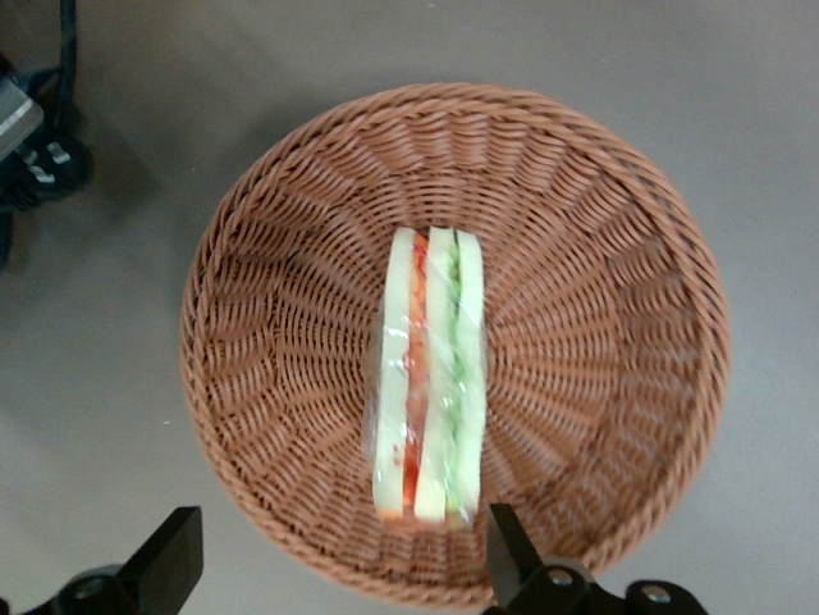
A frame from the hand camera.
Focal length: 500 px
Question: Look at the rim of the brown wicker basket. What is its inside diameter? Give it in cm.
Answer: 27.4 cm

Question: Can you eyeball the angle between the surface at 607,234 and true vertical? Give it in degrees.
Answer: 30°

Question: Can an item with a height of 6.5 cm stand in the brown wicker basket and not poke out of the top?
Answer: Nope

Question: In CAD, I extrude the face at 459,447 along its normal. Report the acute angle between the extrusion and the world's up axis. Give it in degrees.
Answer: 40°

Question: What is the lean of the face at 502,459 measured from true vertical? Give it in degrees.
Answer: 86°

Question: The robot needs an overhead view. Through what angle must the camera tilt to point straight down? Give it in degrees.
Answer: 11°

